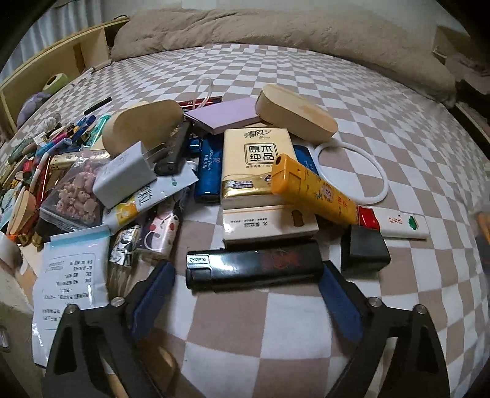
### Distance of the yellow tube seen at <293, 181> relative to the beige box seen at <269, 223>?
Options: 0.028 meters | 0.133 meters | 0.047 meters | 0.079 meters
0.028 meters

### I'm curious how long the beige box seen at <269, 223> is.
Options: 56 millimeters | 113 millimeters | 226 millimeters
56 millimeters

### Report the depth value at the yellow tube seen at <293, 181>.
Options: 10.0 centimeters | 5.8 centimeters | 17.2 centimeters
10.0 centimeters

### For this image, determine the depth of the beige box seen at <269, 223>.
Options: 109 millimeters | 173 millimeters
109 millimeters

